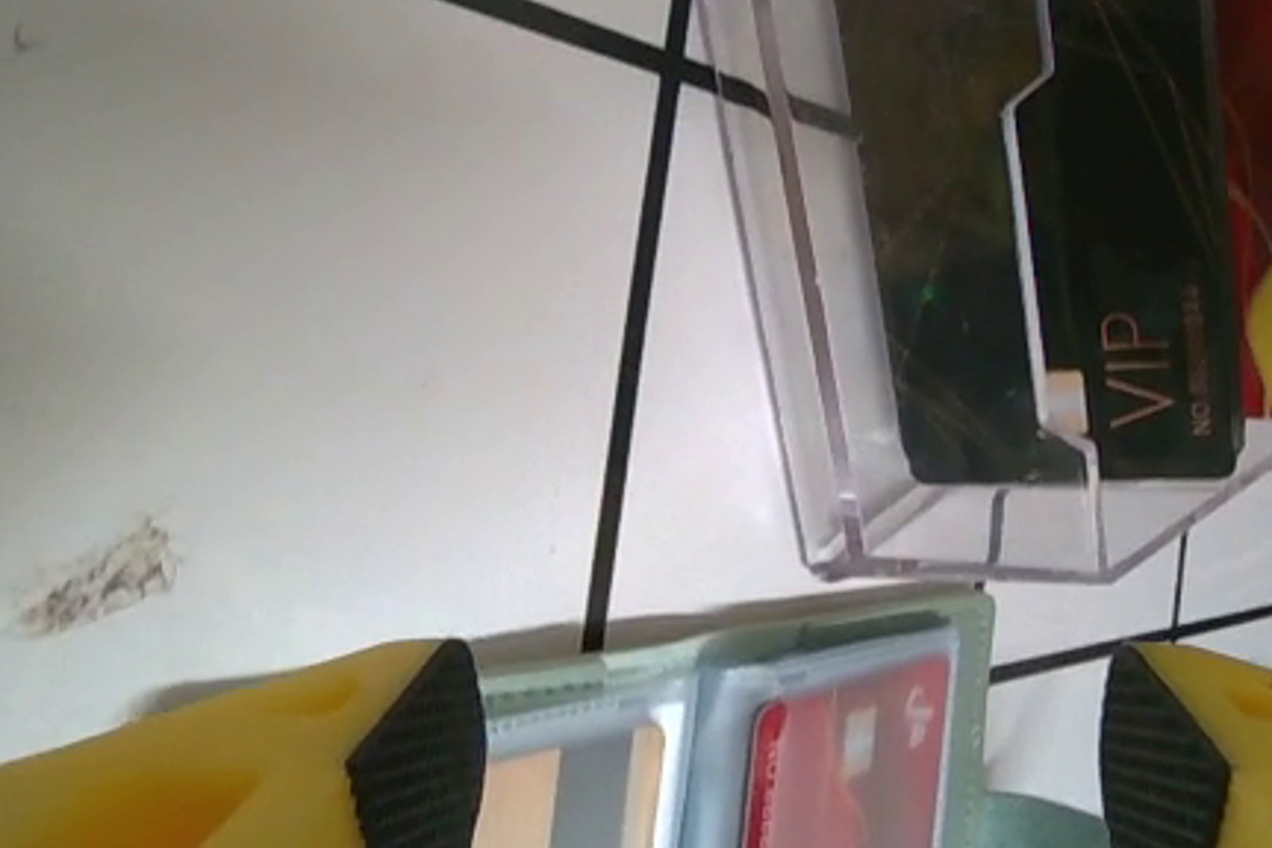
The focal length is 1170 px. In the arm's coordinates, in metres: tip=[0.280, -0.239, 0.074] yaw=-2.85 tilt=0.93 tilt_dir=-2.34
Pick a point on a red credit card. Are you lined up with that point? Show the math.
Red credit card: at (849, 758)
Going straight down, the gripper lands at: (368, 541)
Offset right in the image: about 0.077 m
Offset up in the image: about -0.050 m
Image right, in the arm's axes = (cos(yaw), sin(yaw)) = (cos(-2.85), sin(-2.85)) = (-0.958, -0.287)
Image up, in the arm's axes = (-sin(yaw), cos(yaw)) = (0.287, -0.958)
Move = offset right * image right + offset up * image up = 0.077 * (-0.958, -0.287) + (-0.050) * (0.287, -0.958) = (-0.088, 0.026) m
Target = tip + move = (0.280, -0.239) + (-0.088, 0.026) = (0.192, -0.213) m
Distance to move = sqrt((-0.088)^2 + 0.026^2) = 0.092 m
Lined up (within 0.02 m)? 0.092 >= 0.02, so no
